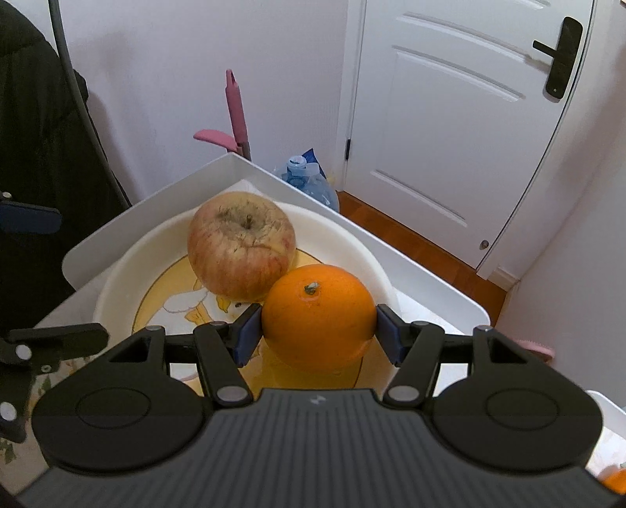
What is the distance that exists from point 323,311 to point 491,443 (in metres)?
0.086

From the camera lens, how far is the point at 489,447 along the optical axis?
0.116 ft

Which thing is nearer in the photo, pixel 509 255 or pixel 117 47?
pixel 117 47

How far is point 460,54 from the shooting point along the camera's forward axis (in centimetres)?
72.1

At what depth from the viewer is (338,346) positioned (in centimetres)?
11.5

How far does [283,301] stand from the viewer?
4.83 inches

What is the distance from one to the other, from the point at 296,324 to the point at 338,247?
0.334ft

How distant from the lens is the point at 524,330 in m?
0.699

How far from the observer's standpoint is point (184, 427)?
0.043 m

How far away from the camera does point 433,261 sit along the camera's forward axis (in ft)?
3.970

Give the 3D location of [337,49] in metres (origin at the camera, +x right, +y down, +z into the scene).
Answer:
(0.083, -0.727, 0.943)

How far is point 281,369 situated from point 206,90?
2.418 ft

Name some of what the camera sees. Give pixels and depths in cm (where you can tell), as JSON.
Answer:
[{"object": "reddish apple", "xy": [240, 243], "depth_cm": 16.0}, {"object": "blue water bottle", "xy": [309, 179]}, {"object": "white tray", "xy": [429, 277], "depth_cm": 18.9}]

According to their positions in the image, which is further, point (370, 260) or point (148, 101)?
point (148, 101)

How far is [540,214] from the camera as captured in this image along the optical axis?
828 mm

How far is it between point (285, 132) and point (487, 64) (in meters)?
0.753

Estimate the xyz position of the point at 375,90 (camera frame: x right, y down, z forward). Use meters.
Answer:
(0.230, -0.586, 1.020)

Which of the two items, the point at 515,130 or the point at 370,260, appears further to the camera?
the point at 515,130
